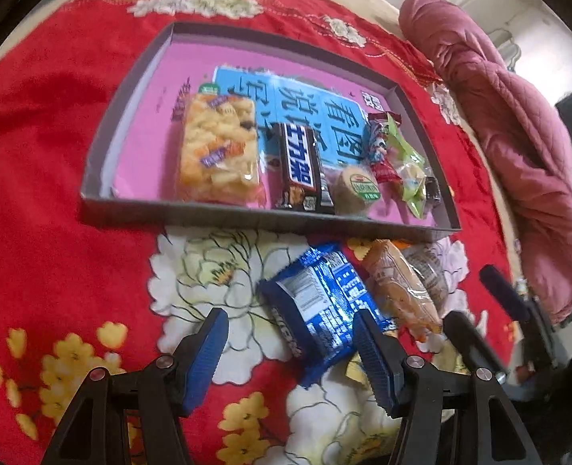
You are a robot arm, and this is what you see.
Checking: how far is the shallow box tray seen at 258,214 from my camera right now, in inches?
Roughly 5.1in.

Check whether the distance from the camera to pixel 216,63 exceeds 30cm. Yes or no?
no

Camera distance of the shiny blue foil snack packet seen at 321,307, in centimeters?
13.6cm.

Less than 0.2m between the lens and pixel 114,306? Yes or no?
yes

